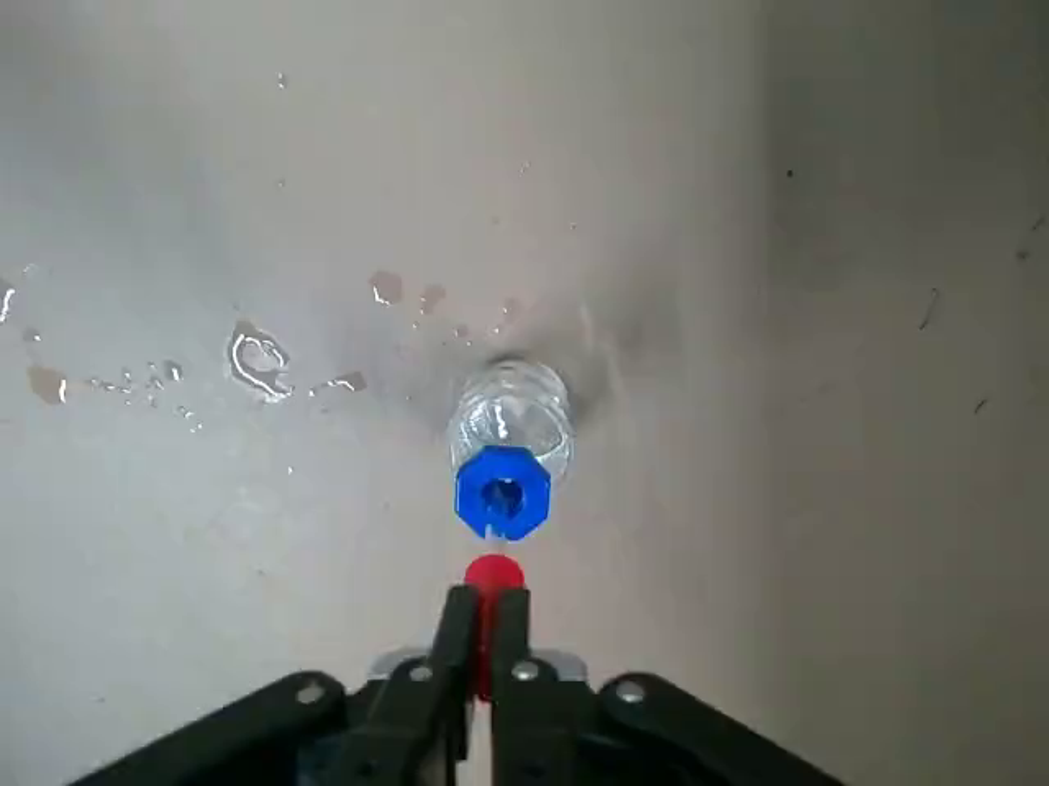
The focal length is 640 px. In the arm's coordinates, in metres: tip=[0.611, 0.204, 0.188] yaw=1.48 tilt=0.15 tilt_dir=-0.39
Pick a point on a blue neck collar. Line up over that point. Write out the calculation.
Blue neck collar: at (502, 493)
Where the gripper would land: (501, 559)
Error right in the image ≈ -0.005 m
Error up in the image ≈ -0.004 m
Image right, in the arm's axes = (cos(yaw), sin(yaw)) = (cos(1.48), sin(1.48)) = (0.091, 0.996)
Image up, in the arm's axes = (-sin(yaw), cos(yaw)) = (-0.996, 0.091)
Move = error right × image right + error up × image up = -0.005 × (0.091, 0.996) + (-0.004) × (-0.996, 0.091) = (0.004, -0.005) m
New position = tip + move = (0.611, 0.204) + (0.004, -0.005) = (0.615, 0.199) m
Length of the move = √(0.004² + (-0.005)²) = 0.006 m
Already lined up (within 0.02 m)? 0.006 < 0.02, so yes
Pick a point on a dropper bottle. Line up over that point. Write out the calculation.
Dropper bottle: at (515, 408)
Where the gripper would land: (501, 559)
Error right in the image ≈ -0.002 m
Error up in the image ≈ 0.018 m
Image right, in the arm's axes = (cos(yaw), sin(yaw)) = (cos(1.48), sin(1.48)) = (0.091, 0.996)
Image up, in the arm's axes = (-sin(yaw), cos(yaw)) = (-0.996, 0.091)
Move = error right × image right + error up × image up = -0.002 × (0.091, 0.996) + 0.018 × (-0.996, 0.091) = (-0.018, 0.000) m
New position = tip + move = (0.611, 0.204) + (-0.018, 0.000) = (0.593, 0.204) m
Length of the move = √((-0.018)² + 0.000²) = 0.018 m
Already lined up (within 0.02 m)? 0.018 < 0.02, so yes
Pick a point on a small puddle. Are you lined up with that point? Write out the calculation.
Small puddle: at (258, 362)
Where the gripper would land: (501, 559)
Error right in the image ≈ -0.141 m
Error up in the image ≈ 0.025 m
Image right, in the arm's axes = (cos(yaw), sin(yaw)) = (cos(1.48), sin(1.48)) = (0.091, 0.996)
Image up, in the arm's axes = (-sin(yaw), cos(yaw)) = (-0.996, 0.091)
Move = error right × image right + error up × image up = -0.141 × (0.091, 0.996) + 0.025 × (-0.996, 0.091) = (-0.038, -0.138) m
New position = tip + move = (0.611, 0.204) + (-0.038, -0.138) = (0.573, 0.066) m
Length of the move = √((-0.038)² + (-0.138)²) = 0.143 m
Lined up (within 0.02 m)? 0.143 ≥ 0.02, so no
